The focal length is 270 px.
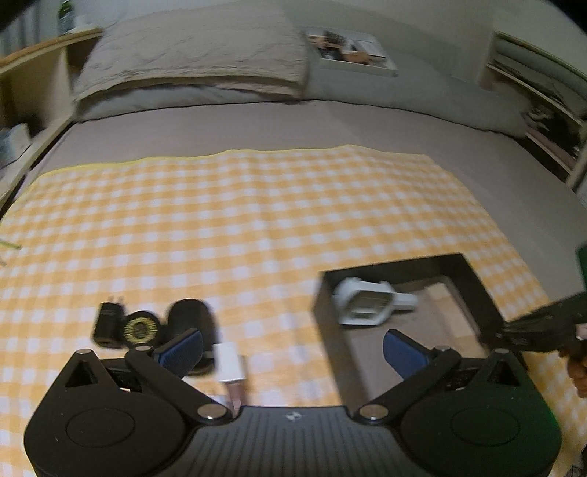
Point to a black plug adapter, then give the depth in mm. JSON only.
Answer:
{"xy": [108, 323], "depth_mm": 228}

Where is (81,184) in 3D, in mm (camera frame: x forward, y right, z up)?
(377, -390, 154)

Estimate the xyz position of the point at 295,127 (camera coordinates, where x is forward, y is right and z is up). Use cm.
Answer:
(62.6, 0.6, 35.3)

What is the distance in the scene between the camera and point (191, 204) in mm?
397

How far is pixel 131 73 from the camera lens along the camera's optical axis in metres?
0.502

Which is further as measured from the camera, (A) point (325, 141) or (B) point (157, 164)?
(A) point (325, 141)

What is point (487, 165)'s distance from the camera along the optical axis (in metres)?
0.685

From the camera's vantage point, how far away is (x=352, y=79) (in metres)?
0.764

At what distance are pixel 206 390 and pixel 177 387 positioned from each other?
18.4 centimetres

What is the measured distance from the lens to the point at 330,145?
574 mm

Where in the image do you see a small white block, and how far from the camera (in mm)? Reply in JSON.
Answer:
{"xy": [231, 365], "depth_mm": 225}

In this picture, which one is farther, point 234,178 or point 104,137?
point 104,137

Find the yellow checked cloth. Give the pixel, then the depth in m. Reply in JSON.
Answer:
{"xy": [257, 206], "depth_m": 0.411}

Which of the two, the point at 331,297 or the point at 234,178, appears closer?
the point at 331,297

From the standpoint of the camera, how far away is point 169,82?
0.584m

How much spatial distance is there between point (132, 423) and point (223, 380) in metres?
0.177

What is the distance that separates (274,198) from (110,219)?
0.862ft

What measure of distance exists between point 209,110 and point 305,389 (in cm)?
74.8

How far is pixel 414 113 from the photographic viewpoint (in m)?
0.877

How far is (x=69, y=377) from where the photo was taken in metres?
0.064

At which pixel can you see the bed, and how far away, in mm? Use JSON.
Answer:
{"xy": [257, 127], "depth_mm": 603}
